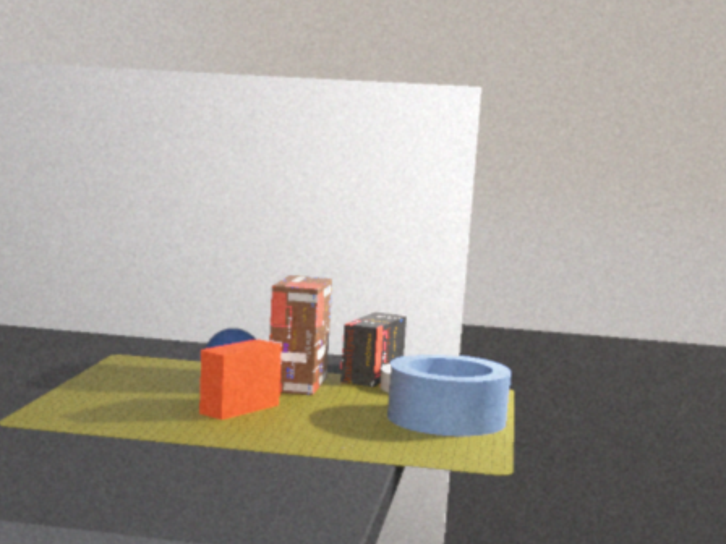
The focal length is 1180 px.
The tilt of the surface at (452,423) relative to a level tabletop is 90 deg.
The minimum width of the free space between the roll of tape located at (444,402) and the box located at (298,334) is 8.2 centimetres.
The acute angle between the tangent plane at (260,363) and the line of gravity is 0 deg.
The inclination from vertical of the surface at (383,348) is 0 deg.
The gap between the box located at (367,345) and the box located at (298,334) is 1.5 centimetres.
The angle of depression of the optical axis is 8 deg.
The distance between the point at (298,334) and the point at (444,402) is 17.5 centimetres.
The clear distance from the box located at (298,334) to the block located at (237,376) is 3.4 centimetres.
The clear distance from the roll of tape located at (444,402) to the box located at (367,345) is 7.1 centimetres.
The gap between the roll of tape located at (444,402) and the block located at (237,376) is 9.9 centimetres.
